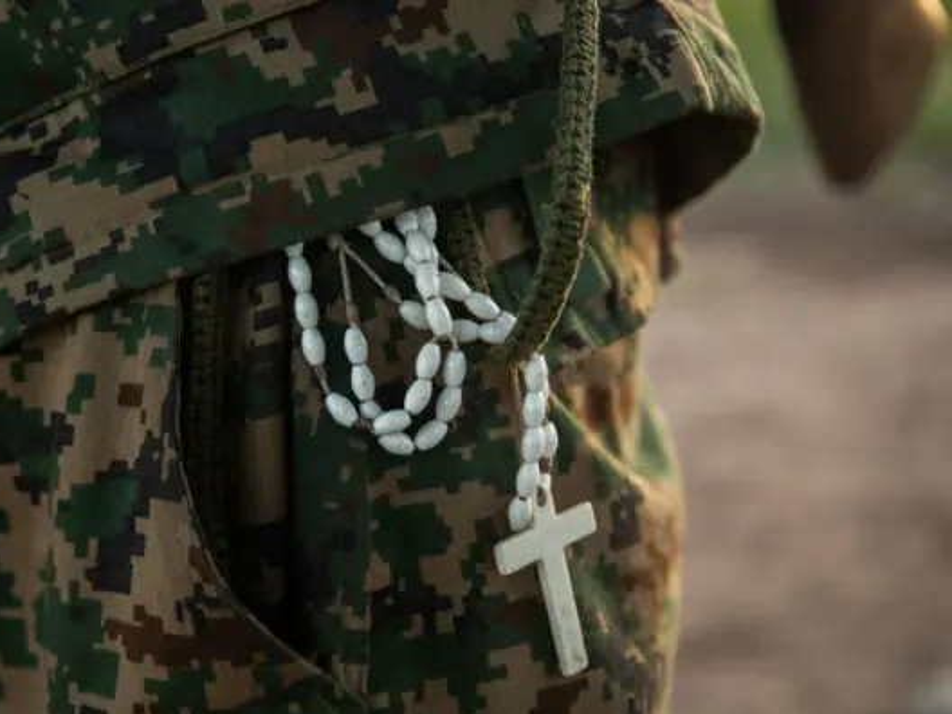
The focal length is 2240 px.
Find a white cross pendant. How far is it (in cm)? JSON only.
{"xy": [552, 570], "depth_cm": 49.2}
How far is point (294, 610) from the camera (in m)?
0.497
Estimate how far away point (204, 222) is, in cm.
47.2
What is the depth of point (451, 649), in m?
0.496
